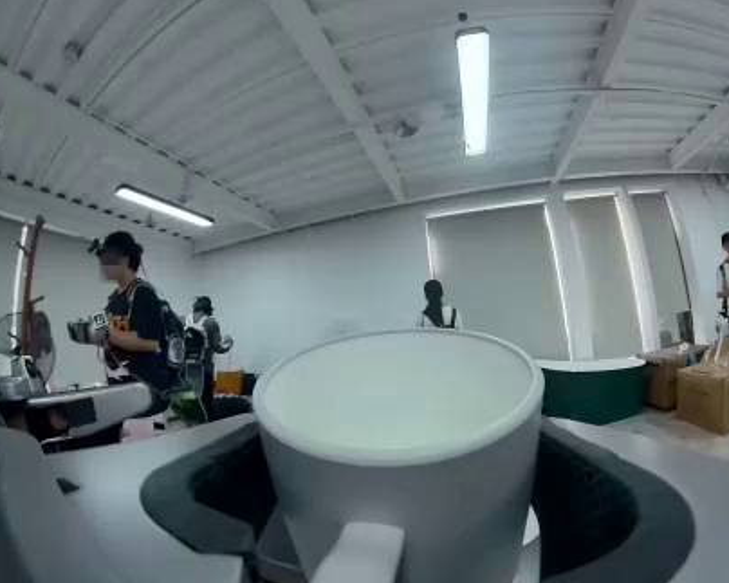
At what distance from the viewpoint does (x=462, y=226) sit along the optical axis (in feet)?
11.402

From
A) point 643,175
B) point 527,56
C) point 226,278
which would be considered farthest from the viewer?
point 226,278

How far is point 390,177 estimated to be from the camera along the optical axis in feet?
9.784

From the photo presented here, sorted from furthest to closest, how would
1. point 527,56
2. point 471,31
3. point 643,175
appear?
1. point 643,175
2. point 527,56
3. point 471,31

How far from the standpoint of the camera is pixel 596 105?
5.048 ft

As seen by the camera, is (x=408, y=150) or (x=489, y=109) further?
(x=408, y=150)

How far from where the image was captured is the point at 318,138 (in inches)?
97.44

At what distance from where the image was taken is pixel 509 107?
1993mm

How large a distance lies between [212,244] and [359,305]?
3.067 m

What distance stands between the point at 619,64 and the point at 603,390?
115.57 inches

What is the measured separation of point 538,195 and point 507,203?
1.431 feet

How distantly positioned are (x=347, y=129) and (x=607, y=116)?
8.606ft

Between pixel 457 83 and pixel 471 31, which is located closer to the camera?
pixel 471 31

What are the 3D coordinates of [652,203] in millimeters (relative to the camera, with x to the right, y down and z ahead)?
(3905, -1210, 2438)

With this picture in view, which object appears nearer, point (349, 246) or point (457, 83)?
point (457, 83)

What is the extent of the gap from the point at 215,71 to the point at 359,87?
111.3 cm

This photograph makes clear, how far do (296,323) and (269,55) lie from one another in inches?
131.95

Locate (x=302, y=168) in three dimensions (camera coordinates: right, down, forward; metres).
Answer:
(-0.739, -1.399, 2.981)

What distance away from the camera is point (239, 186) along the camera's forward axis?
323.6 centimetres

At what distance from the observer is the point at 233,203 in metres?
3.392

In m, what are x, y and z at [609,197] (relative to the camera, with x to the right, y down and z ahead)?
(3.276, -1.275, 2.721)

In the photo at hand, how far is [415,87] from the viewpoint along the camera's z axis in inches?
73.50

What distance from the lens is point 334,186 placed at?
3.441 metres
